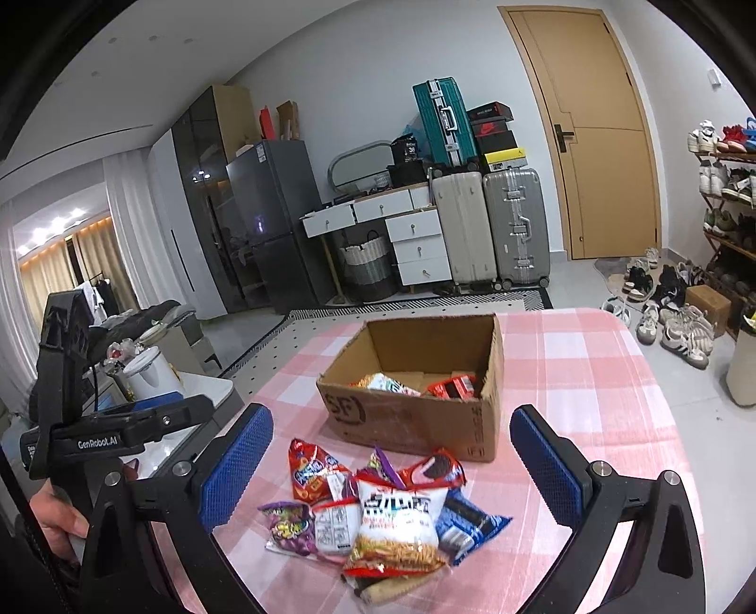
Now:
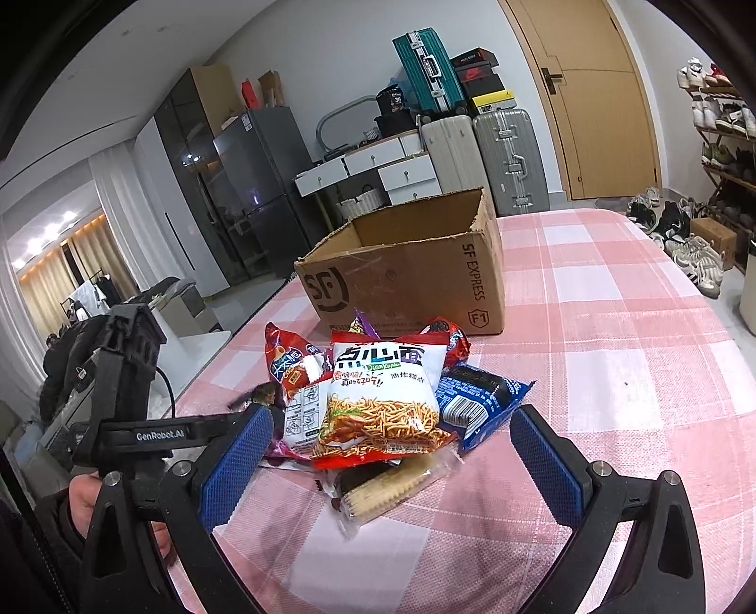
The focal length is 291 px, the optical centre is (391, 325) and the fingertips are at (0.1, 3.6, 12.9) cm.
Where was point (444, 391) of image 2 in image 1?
[443, 521]
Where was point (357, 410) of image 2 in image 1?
[381, 546]
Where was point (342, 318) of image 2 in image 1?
[356, 431]
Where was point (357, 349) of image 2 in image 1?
[379, 496]
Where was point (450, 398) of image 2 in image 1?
[447, 527]
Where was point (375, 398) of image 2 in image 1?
[394, 539]
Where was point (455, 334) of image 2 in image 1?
[455, 470]
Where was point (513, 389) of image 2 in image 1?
[495, 522]
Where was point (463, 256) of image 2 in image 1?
[471, 414]
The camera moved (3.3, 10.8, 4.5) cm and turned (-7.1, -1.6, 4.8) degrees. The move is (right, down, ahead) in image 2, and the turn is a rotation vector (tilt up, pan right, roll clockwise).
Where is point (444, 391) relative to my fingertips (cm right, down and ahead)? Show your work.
In image 1: (443, 521)
Lens distortion: too large to triangulate
Depth by eye ≈ 20.9 cm
Right of the camera ≈ 3.9 cm
Down from the camera ≈ 4.9 cm
Offset = (right, down, depth) − fingertips = (3.9, 4.9, 20.9) − (0.1, 3.6, 12.9) = (3.8, 1.3, 8.0) cm
If I closed now, would that point be between the fingertips? no
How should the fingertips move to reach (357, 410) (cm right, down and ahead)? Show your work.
In image 1: (381, 546)
Lens distortion: too large to triangulate
Depth by eye ≈ 16.3 cm
Right of the camera ≈ -2.0 cm
Down from the camera ≈ 4.9 cm
Offset = (right, down, depth) − fingertips = (-2.0, 4.9, 16.3) − (0.1, 3.6, 12.9) = (-2.1, 1.3, 3.4) cm
If I closed now, would that point be between the fingertips? no
